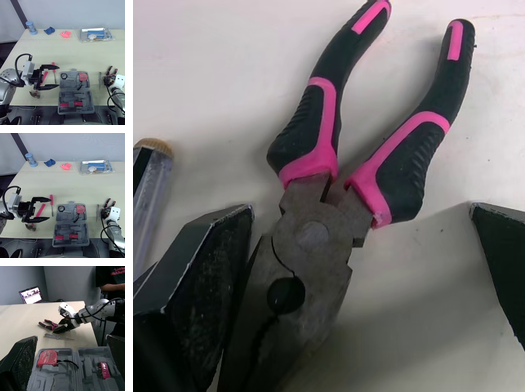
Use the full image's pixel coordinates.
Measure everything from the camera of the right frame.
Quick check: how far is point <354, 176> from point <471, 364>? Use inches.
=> roughly 2.3 inches
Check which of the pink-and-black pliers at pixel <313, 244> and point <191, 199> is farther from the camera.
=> The farther one is point <191, 199>.
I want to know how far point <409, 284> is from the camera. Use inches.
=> Estimated at 3.7 inches.
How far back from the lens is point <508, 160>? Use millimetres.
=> The depth is 110 millimetres.
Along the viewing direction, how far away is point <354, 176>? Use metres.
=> Estimated at 0.088 metres.
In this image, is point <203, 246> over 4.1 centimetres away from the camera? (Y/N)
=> Y
